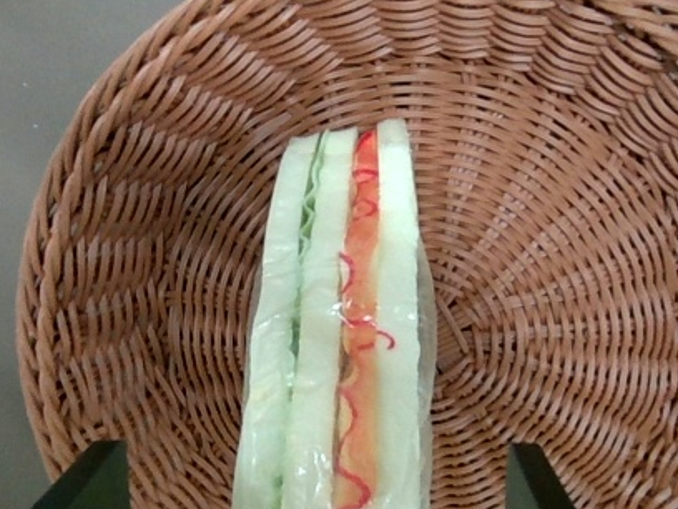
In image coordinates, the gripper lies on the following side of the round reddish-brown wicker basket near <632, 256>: left.
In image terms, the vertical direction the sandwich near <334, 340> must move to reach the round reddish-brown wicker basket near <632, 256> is up.
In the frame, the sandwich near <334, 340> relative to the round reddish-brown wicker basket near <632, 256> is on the left.
